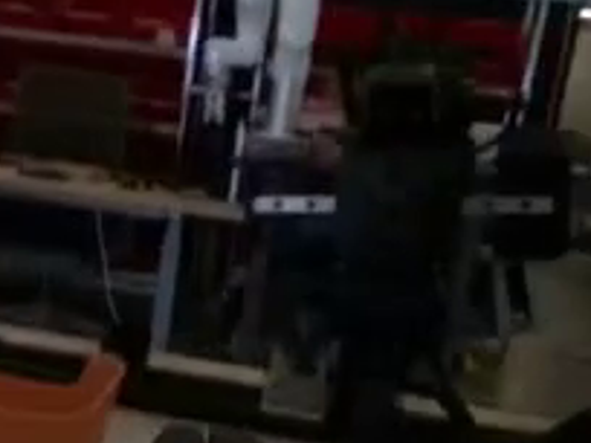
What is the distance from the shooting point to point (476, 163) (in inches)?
22.96

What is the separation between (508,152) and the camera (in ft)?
1.908

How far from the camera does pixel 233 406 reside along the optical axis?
0.742 m

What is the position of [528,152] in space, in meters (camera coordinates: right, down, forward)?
(0.131, -0.038, 0.577)

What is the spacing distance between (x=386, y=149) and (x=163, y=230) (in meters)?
2.546

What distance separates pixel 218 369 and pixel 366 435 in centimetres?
15.1

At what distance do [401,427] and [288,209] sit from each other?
0.242 meters

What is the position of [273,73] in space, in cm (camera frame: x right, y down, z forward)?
(-6.6, -37.8, 250.4)

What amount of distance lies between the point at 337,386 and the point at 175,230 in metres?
2.341

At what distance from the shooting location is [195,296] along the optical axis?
10.197 feet

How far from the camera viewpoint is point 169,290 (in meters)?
3.064

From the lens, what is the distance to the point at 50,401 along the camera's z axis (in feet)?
1.960

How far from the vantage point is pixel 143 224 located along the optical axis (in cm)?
326.2

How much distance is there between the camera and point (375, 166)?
58.6 centimetres

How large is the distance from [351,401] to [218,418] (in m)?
0.106

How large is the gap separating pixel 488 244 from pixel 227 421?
0.880ft

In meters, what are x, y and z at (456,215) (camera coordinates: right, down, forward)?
(0.091, -0.002, 0.573)

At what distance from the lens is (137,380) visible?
766 mm
